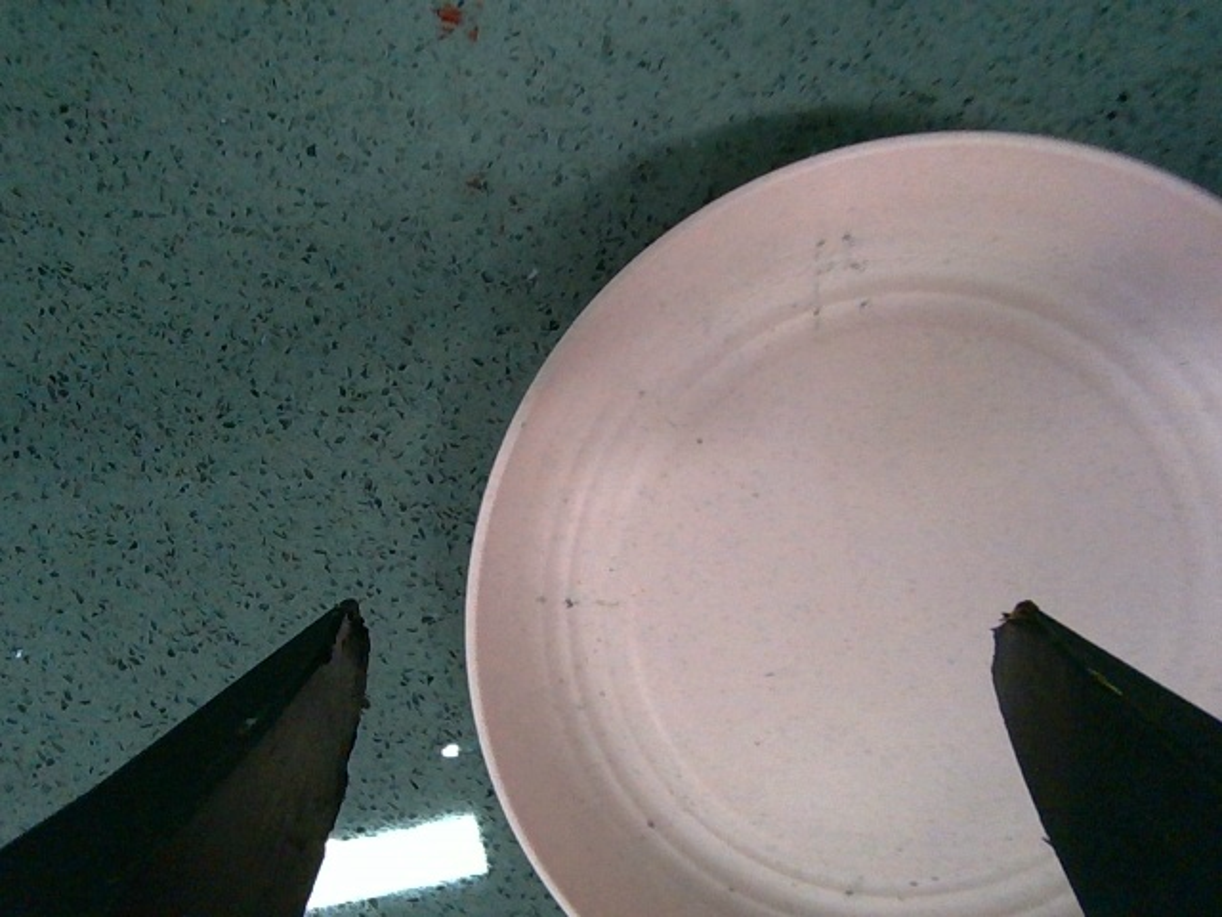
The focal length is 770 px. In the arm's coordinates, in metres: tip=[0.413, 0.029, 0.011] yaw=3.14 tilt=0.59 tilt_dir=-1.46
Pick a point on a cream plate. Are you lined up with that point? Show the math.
Cream plate: at (902, 396)
Where the gripper would land: (665, 577)
Gap right in the picture ≈ 0.060 m
Gap up in the picture ≈ 0.048 m
Picture right, in the arm's axes = (cos(yaw), sin(yaw)) = (cos(3.14), sin(3.14)) = (-1.000, 0.002)
Picture up, in the arm's axes = (-sin(yaw), cos(yaw)) = (-0.002, -1.000)
Move = gap right × picture right + gap up × picture up = 0.060 × (-1.000, 0.002) + 0.048 × (-0.002, -1.000) = (-0.060, -0.048) m
Goal = tip + move = (0.413, 0.029) + (-0.060, -0.048) = (0.353, -0.019) m
Distance to move = √((-0.060)² + (-0.048)²) = 0.077 m
Lined up (within 0.02 m)? 0.077 ≥ 0.02, so no
